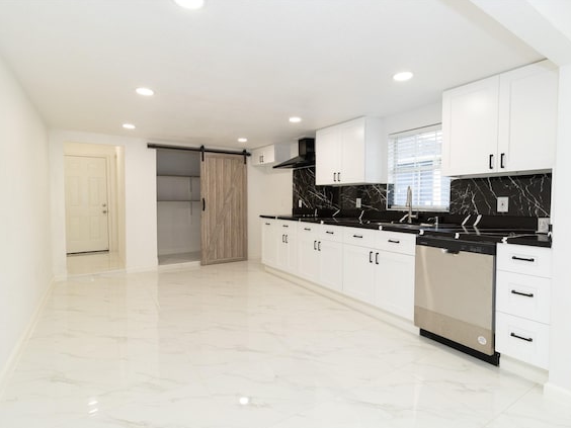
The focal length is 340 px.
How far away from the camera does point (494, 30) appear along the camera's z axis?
200cm

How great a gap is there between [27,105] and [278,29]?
282cm

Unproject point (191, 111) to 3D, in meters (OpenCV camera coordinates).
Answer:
(-1.07, -1.17, 3.87)

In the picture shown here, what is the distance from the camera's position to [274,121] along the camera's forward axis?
14.2 ft

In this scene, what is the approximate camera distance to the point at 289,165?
528 cm

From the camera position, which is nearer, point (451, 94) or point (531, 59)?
point (531, 59)

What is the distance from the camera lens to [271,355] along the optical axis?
2572 mm

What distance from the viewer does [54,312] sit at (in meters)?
3.62

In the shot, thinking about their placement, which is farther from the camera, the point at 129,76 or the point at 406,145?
the point at 406,145

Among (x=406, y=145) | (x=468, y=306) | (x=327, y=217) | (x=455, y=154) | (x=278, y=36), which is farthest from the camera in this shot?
(x=327, y=217)

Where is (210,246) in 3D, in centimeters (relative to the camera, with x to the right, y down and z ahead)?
(-137, 59, 614)

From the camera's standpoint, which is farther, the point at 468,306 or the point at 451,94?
the point at 451,94

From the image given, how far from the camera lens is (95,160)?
23.8 feet

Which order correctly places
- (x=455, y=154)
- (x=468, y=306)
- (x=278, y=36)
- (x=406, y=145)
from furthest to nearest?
(x=406, y=145) > (x=455, y=154) > (x=468, y=306) > (x=278, y=36)

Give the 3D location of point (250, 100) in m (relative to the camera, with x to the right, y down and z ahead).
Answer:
(-0.35, -1.15, 3.41)

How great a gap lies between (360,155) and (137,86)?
2515mm

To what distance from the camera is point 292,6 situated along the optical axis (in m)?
1.77

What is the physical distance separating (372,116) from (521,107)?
1732 mm

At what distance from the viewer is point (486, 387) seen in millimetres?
2127

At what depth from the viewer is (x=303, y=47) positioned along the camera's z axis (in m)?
2.23

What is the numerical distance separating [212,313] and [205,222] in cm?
276

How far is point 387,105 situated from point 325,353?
258cm

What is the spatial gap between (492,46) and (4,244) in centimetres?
357
